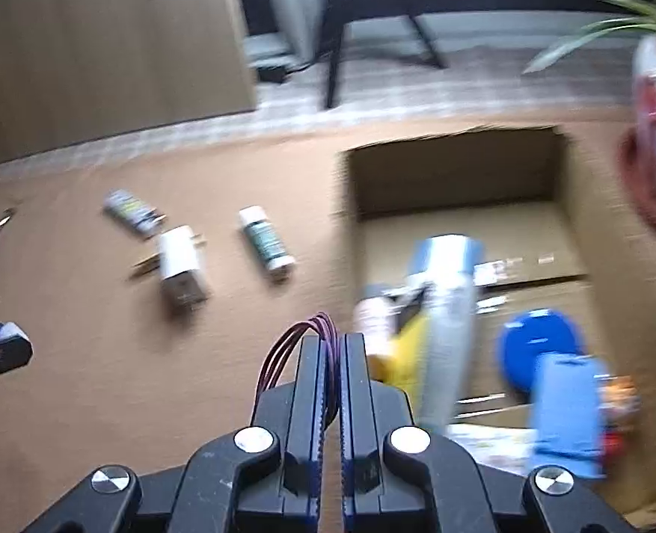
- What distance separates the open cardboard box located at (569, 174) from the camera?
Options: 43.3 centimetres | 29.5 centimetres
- 29.5 centimetres
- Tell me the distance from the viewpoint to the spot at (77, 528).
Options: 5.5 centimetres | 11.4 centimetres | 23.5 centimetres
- 5.5 centimetres
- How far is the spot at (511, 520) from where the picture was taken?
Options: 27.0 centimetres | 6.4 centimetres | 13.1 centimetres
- 6.4 centimetres
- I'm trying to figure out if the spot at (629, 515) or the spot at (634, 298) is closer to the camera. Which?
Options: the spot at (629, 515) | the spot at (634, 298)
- the spot at (629, 515)
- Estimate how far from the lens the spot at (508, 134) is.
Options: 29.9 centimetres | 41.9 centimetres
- 29.9 centimetres
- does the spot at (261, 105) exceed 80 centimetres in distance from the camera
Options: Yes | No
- No
